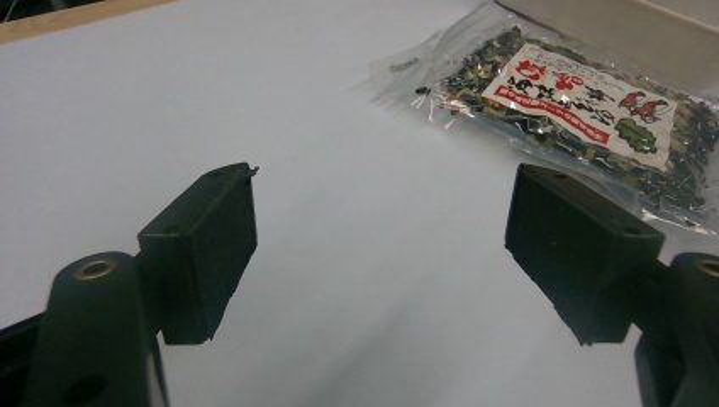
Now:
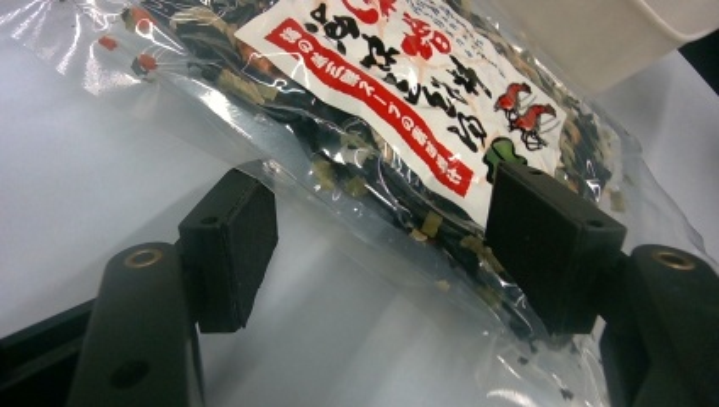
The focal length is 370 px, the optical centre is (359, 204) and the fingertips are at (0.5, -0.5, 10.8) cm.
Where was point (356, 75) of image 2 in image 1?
[537, 101]
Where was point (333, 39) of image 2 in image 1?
[521, 90]
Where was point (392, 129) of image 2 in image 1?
[561, 119]
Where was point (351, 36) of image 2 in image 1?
[529, 87]
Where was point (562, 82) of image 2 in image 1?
[673, 87]
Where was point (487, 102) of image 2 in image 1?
[612, 103]
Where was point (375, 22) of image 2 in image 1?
[539, 79]
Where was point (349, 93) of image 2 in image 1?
[536, 108]
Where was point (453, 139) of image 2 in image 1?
[594, 121]
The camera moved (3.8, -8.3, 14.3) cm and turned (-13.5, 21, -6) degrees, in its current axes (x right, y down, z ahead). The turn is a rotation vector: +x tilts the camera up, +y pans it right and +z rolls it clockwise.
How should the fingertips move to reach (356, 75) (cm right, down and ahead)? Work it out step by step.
Match in image 1: (537, 101)
Lens distortion: small
With the camera's turn undone = (537, 101) rotated by (13.5, -21, 6) degrees = (411, 28)
Parallax in x = 411 - 356 = 55 px
Pixels from centre = 411 - 359 = 52 px
Depth = (focal length × move right - pixels from centre × move ahead) / parallax = (370 × 3.8 - 52 × 14.3) / 55 = (1406 - 743.6) / 55 = 662.4 / 55 = 12.0 cm
Right of the camera = (x - centre x) × depth / focal length = (356 - 359) × 12.0 / 370 = -0.1 cm
Down from the camera = (y - centre y) × depth / focal length = (75 - 204) × 12.0 / 370 = -4.2 cm
Offset = (right, down, depth) - fingertips = (-0.1, -4.2, 12.0) - (0.5, -0.5, 10.8) = (-0.6, -3.7, 1.2) cm
Would closing now pinch that exact spot? no
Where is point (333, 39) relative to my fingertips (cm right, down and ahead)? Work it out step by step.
Match in image 1: (521, 90)
Lens distortion: small
With the camera's turn undone = (521, 90) rotated by (13.5, -21, 6) degrees = (399, 13)
Parallax in x = 399 - 333 = 66 px
Pixels from centre = 399 - 359 = 40 px
Depth = (focal length × move right - pixels from centre × move ahead) / parallax = (370 × 3.8 - 40 × 14.3) / 66 = (1406 - 572) / 66 = 834 / 66 = 12.6 cm
Right of the camera = (x - centre x) × depth / focal length = (333 - 359) × 12.6 / 370 = -0.9 cm
Down from the camera = (y - centre y) × depth / focal length = (39 - 204) × 12.6 / 370 = -5.6 cm
Offset = (right, down, depth) - fingertips = (-0.9, -5.6, 12.6) - (0.5, -0.5, 10.8) = (-1.4, -5.1, 1.8) cm
Would closing now pinch that exact spot? no
